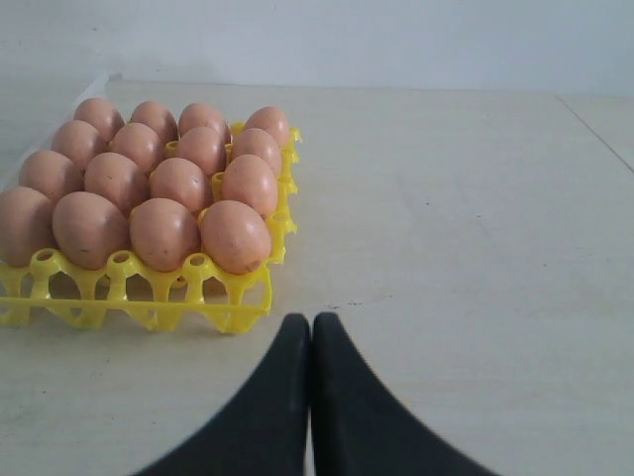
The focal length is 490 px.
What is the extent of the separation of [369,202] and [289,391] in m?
0.371

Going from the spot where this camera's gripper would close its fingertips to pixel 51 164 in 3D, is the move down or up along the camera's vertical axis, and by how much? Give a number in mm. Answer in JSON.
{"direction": "up", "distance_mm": 72}

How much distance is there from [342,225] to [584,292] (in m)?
0.190

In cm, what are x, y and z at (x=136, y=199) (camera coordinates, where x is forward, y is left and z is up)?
(35.9, 13.1, 1.4)

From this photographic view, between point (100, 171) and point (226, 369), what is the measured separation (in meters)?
0.169

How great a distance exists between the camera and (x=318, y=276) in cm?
36.5

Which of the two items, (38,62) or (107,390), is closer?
(107,390)

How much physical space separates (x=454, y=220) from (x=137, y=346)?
0.898 ft

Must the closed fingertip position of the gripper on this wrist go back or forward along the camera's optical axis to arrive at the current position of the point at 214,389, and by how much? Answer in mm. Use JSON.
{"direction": "forward", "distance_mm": 164}

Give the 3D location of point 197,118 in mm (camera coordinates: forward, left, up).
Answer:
(428, 103, 88)

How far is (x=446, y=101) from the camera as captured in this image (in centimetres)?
64.2

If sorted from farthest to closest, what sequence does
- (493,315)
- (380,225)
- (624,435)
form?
(380,225) > (493,315) > (624,435)

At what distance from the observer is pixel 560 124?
598 millimetres

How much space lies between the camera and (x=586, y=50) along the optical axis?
63.9 centimetres

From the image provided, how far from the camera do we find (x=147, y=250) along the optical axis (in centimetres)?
31.1

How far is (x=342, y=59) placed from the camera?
63.8 cm

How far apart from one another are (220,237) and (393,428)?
24.8 centimetres

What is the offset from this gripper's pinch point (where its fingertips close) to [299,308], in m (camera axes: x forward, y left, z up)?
(0.217, 0.011, -0.030)

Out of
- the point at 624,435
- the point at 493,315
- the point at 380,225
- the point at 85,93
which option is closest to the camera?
the point at 624,435

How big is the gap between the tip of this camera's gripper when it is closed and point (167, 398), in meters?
0.192

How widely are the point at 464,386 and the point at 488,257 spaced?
0.425 feet

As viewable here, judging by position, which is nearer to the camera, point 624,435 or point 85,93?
point 624,435

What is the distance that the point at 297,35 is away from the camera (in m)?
0.617

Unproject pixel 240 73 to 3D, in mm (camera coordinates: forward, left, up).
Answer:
(646, 100, 192)

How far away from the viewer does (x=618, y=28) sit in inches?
24.53

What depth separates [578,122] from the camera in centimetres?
60.7

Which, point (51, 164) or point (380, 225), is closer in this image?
point (51, 164)
